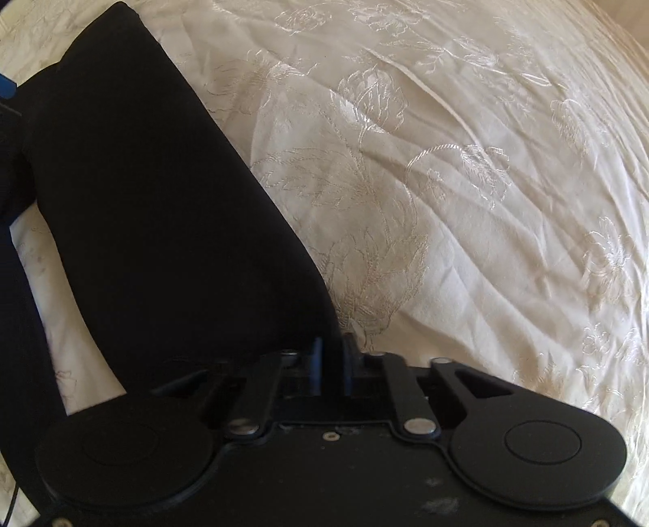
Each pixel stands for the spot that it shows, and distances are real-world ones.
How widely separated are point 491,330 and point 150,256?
20.1 cm

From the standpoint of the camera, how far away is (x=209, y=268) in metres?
0.144

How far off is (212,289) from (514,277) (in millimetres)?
179

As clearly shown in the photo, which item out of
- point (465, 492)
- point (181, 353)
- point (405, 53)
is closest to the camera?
point (465, 492)

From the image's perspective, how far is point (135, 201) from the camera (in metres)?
0.149

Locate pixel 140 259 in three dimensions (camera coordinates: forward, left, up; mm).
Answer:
(144, 108, 4)

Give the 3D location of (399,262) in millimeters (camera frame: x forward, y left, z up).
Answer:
(168, -37, 3)

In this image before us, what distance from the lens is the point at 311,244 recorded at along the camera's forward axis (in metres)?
0.170

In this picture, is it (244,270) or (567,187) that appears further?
(567,187)

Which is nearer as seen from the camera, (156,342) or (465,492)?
(465,492)

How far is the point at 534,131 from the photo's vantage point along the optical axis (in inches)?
7.68

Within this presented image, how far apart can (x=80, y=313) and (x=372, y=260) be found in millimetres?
190

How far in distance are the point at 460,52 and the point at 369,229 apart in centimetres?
21.8

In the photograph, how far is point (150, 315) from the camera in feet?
0.460

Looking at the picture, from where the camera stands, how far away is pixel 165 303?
5.57 inches

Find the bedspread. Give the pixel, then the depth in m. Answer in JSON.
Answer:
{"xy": [486, 202], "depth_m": 0.179}

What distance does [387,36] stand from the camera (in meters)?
0.219

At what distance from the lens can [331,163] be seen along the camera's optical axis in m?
0.180

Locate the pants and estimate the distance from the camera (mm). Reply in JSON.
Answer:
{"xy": [142, 182], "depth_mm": 152}
